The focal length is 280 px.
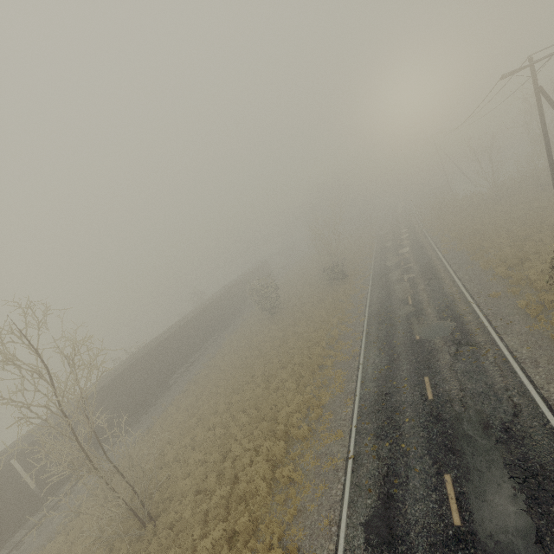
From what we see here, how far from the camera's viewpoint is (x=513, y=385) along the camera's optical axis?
11.4 m

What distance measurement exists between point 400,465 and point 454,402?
12.0 feet

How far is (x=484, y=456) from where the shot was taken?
943 cm

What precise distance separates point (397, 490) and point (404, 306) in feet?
46.3

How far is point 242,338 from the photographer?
3328 cm

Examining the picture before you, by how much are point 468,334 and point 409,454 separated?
8.13m

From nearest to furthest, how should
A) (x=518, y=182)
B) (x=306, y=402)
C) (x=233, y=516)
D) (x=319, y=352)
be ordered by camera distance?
(x=233, y=516) < (x=306, y=402) < (x=319, y=352) < (x=518, y=182)

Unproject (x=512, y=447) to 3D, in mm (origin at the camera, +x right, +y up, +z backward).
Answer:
(7937, -5723, -9320)

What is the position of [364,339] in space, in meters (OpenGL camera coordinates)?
(6.39, -4.57, -20.16)

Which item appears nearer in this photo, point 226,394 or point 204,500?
point 204,500

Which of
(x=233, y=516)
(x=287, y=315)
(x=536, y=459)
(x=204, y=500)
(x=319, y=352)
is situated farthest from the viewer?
(x=287, y=315)

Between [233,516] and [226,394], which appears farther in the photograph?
[226,394]

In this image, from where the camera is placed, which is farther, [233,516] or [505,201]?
[505,201]

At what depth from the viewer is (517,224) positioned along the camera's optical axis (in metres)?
26.2

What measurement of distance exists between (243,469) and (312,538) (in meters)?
5.59

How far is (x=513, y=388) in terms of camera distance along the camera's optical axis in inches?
444

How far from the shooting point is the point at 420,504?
9031 millimetres

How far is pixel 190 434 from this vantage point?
19.2m

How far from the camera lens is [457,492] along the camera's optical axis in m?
8.83

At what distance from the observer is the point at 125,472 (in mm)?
18969
